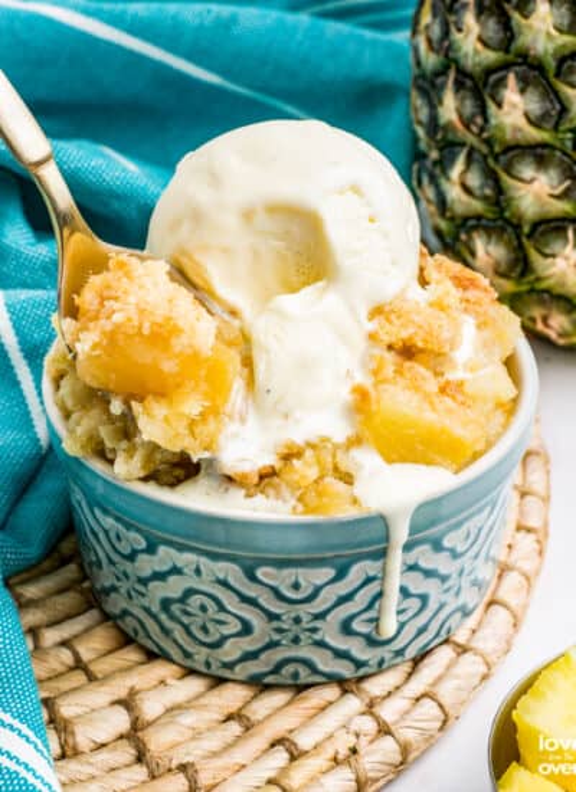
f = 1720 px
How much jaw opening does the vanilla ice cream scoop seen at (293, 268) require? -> 5.2 cm
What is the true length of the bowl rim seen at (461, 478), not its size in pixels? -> 9.5 cm
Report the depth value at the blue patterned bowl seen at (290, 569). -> 33.2 cm
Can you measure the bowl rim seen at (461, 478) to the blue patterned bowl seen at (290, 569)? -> 3.7 cm
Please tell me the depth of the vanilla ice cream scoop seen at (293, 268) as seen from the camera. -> 34.5 cm
